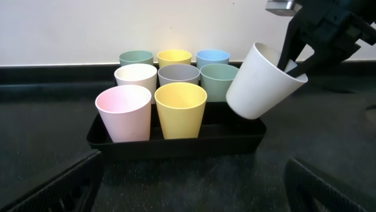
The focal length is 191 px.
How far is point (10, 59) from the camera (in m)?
0.469
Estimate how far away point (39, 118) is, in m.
0.377
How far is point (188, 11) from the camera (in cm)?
44.0
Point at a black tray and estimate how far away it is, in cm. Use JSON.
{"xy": [177, 148], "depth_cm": 27.8}
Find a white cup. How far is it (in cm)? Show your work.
Pixel: (258, 83)
Endpoints: (238, 71), (284, 98)
Size in pixels = √((284 − 238)² + (98 − 71)²) = 53 px
Physical size ≈ 6.4 cm
Distance = focal length × physical size / size in pixels = 191 × 6.4 / 53 = 23.1 cm
